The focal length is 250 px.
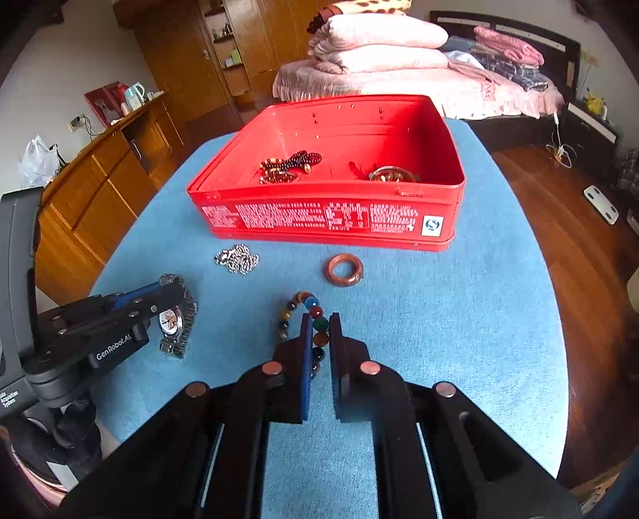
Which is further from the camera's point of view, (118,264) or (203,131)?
(203,131)

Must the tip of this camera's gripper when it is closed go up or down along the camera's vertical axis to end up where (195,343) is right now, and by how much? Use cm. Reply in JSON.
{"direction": "down", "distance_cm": 3.4}

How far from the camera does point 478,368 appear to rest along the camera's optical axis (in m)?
0.128

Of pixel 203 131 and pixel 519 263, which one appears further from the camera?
pixel 203 131

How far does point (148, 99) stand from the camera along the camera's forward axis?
1.346 meters

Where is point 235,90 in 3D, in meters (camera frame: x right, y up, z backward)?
(-1.189, 2.407, -2.678)

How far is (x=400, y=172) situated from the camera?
0.782 ft

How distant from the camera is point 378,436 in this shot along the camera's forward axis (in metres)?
0.048

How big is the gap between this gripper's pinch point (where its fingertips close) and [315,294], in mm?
62

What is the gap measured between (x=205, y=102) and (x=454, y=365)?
4.102 m

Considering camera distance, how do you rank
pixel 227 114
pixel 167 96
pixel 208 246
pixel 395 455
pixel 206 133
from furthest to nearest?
pixel 227 114
pixel 206 133
pixel 167 96
pixel 208 246
pixel 395 455

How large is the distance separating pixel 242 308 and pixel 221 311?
0.021 metres

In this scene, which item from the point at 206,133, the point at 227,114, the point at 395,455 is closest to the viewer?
the point at 395,455

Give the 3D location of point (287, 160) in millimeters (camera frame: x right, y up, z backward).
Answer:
(-43, 132, -300)

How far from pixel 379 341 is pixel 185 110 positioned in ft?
13.582

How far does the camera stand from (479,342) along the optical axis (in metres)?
0.139

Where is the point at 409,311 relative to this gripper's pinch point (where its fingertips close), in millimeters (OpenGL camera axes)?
(63, 1, -36)

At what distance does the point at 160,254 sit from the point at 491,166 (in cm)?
44.9

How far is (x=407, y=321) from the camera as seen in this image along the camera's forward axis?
162 millimetres

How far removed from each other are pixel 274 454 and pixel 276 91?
256.1 cm

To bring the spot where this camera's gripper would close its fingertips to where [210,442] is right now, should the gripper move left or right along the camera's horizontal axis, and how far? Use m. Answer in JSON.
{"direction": "left", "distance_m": 0.032}

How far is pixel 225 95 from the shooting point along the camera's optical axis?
286.0 centimetres

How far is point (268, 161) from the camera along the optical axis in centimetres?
28.9

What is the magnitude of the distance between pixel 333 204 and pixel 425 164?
170 millimetres

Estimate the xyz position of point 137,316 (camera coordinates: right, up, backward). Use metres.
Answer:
(-0.104, -0.031, -0.108)

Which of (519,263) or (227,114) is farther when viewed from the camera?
(227,114)

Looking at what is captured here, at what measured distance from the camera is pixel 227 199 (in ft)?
0.656
